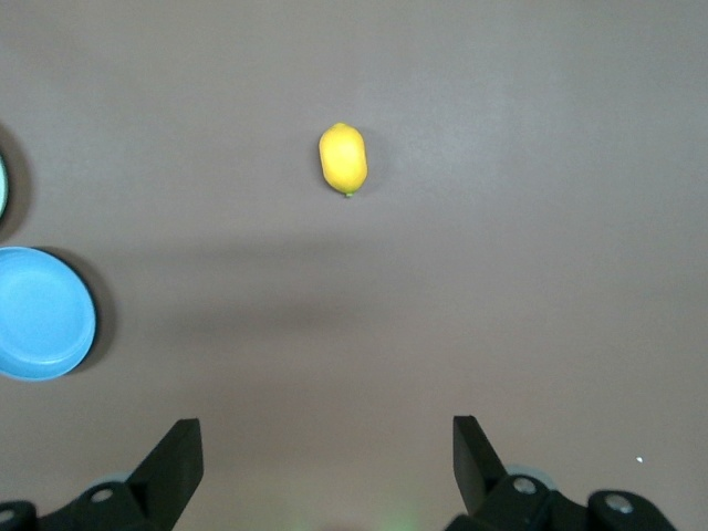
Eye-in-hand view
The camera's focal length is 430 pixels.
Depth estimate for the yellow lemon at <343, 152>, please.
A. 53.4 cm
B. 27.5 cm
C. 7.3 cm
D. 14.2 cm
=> A.
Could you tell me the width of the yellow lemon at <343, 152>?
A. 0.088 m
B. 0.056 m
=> B.
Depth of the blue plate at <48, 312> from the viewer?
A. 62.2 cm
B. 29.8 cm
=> A.
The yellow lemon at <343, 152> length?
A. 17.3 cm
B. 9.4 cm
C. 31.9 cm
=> B.
